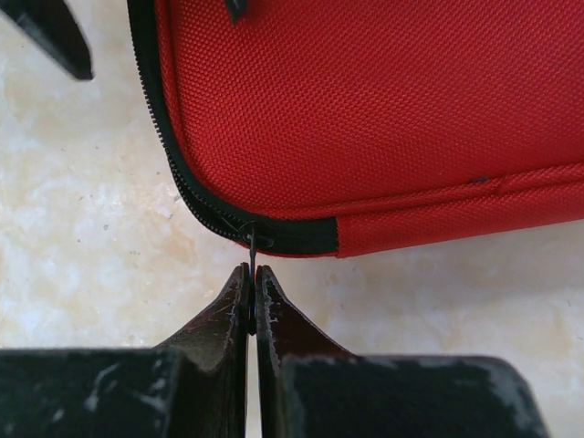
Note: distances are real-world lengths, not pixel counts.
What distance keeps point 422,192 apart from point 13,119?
23.3 centimetres

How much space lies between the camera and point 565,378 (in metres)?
0.224

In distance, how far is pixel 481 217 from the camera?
140 millimetres

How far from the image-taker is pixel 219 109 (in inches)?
5.14

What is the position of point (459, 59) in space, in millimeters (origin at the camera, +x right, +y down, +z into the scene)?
(54, -51, 131)

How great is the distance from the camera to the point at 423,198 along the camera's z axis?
13.8 cm

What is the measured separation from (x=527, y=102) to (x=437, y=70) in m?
0.031

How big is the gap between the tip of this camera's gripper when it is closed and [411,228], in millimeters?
59

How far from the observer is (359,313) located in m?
0.224

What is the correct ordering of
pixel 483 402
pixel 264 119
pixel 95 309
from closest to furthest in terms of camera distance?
pixel 483 402, pixel 264 119, pixel 95 309

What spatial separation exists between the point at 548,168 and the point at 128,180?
0.201 metres

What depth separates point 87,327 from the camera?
0.729 feet

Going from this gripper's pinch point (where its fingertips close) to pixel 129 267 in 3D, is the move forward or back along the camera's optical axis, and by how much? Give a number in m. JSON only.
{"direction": "forward", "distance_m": 0.075}

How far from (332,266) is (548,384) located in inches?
5.30

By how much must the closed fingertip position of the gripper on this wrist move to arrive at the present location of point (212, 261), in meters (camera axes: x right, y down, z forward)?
(-0.032, 0.003, 0.075)

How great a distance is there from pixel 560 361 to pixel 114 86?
29.6cm

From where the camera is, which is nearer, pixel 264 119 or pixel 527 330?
pixel 264 119

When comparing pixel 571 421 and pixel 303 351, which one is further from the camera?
pixel 571 421

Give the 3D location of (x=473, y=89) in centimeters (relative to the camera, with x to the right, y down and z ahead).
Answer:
(5.8, -4.2, 13.1)

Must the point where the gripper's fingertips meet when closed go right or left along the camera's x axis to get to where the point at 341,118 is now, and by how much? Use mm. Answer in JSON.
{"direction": "right", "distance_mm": 30}

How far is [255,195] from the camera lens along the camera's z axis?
0.133 m

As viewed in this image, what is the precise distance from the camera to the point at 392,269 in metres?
0.224

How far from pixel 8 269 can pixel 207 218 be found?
0.548 feet

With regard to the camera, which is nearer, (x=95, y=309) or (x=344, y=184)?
(x=344, y=184)

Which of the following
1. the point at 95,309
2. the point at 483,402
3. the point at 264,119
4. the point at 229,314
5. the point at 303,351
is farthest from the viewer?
the point at 95,309

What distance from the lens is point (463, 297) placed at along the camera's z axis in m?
0.224

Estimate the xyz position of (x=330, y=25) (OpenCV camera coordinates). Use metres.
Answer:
(0.012, -0.064, 0.130)
